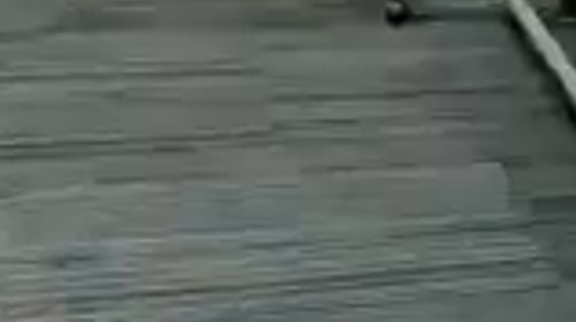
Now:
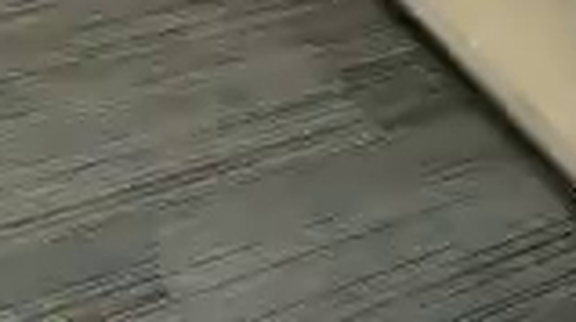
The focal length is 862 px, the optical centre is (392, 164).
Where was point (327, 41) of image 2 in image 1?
[516, 164]
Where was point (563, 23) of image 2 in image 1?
out of view
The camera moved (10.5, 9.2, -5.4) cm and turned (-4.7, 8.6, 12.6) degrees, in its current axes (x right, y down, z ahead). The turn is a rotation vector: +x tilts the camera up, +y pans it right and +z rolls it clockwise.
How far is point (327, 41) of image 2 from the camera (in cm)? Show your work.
Match in image 1: (516, 164)
Lens distortion: small
Without the rotation = (516, 164) rotated by (4.7, -8.6, -12.6) degrees = (376, 81)
Parallax in x = 376 − 327 = 49 px
Pixels from centre = 376 − 392 = -16 px
Depth = (focal length × move right − pixels from centre × move ahead) / parallax = (862 × 10.5 − (-16) × (-5.4)) / 49 = (9051 − 86.4) / 49 = 8964.6 / 49 = 183.0 cm
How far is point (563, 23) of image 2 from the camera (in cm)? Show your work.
Match in image 1: out of view, so can't triangulate
Estimated depth ≈ 144.7 cm
